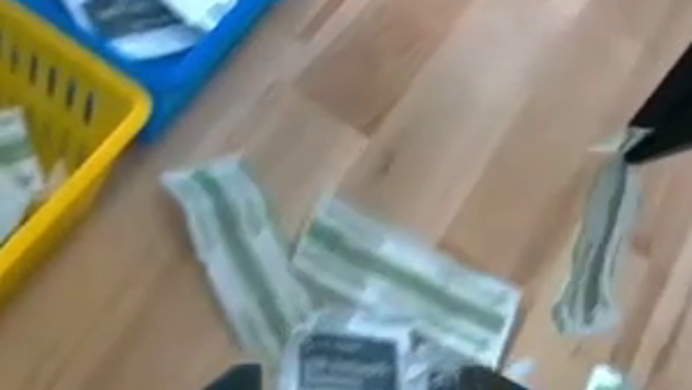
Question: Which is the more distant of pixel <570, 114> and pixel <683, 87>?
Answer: pixel <570, 114>

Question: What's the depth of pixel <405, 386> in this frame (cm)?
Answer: 25.6

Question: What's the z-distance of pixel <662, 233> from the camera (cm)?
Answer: 32.3

